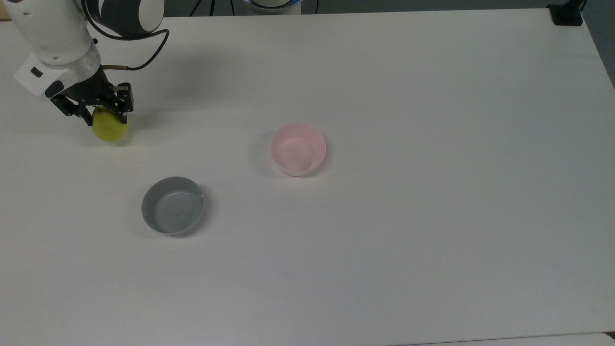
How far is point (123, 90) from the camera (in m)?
0.802
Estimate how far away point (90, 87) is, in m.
0.737
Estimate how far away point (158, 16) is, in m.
0.664
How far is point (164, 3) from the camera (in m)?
0.670
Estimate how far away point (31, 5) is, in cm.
56.8
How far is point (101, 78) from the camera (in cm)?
75.1
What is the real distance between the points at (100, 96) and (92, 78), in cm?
7.0
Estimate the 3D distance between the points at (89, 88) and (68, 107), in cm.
11.3
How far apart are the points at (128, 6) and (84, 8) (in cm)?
8.2
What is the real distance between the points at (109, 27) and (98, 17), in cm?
2.0
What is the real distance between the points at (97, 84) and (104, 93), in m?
0.046
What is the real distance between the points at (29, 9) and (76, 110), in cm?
28.8
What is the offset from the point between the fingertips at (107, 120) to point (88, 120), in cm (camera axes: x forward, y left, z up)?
-2.6, 2.7, -0.3
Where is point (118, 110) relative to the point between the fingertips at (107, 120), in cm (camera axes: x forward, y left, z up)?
-4.5, -4.3, 1.3
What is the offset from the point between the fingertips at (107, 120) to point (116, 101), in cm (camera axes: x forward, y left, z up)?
-4.0, -3.7, 3.3
